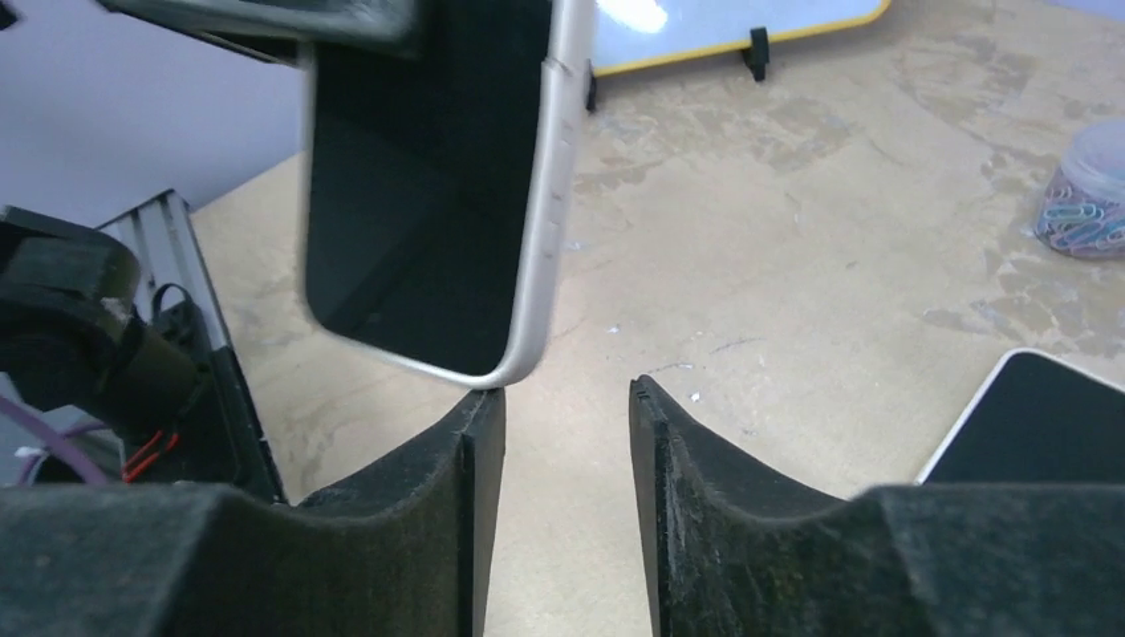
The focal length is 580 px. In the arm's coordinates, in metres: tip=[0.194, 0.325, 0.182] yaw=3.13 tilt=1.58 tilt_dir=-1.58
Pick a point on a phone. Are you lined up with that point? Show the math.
Phone: pixel (447, 129)
Going straight down, the gripper lands at: (567, 386)
Error right in the picture: about -0.012 m
Error up in the picture: about 0.029 m
Picture right, in the arm's axes = (cos(yaw), sin(yaw)) = (cos(3.13), sin(3.13)) = (-1.000, 0.012)
Picture up, in the arm's axes = (-sin(yaw), cos(yaw)) = (-0.012, -1.000)
Move = error right * picture right + error up * picture up = -0.012 * (-1.000, 0.012) + 0.029 * (-0.012, -1.000) = (0.012, -0.029) m
Goal = tip + move = (0.194, 0.325) + (0.012, -0.029) = (0.206, 0.296) m
Length of the move = sqrt(0.012^2 + (-0.029)^2) = 0.031 m
Lined up (within 0.02 m)? 0.031 >= 0.02, so no
